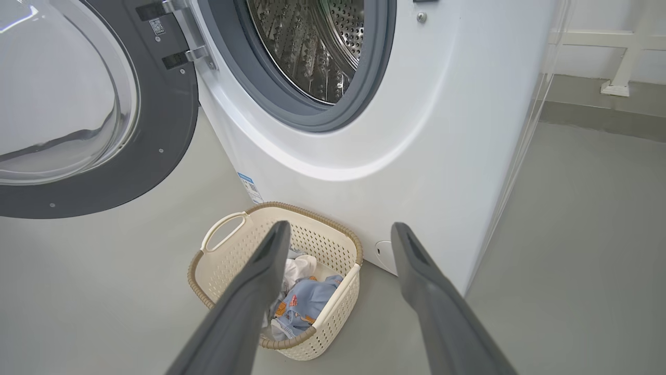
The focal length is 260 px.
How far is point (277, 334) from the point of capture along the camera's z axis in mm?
377

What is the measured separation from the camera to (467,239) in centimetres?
30.6

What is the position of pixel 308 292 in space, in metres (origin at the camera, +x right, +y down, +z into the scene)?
(-0.035, 0.153, 0.376)

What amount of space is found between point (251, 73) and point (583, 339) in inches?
25.38

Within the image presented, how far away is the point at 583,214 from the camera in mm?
520

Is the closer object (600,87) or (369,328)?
(369,328)

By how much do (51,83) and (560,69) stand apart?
1232 mm

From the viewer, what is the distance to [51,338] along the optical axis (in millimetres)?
494

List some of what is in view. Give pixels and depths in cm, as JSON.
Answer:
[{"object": "basket", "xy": [311, 217], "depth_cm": 48.3}, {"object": "white frame leg", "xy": [619, 78], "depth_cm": 68.2}]

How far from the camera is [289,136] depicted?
435 millimetres

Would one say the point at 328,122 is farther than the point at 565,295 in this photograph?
No

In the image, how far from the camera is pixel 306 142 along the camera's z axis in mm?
417

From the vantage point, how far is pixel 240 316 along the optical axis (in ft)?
0.206

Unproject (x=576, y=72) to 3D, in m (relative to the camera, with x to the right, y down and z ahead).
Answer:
(0.766, -0.361, 0.781)

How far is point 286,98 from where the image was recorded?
424 mm

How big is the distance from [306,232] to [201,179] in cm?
53.6

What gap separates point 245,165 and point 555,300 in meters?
0.630

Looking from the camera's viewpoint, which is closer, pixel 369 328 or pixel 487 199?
pixel 487 199
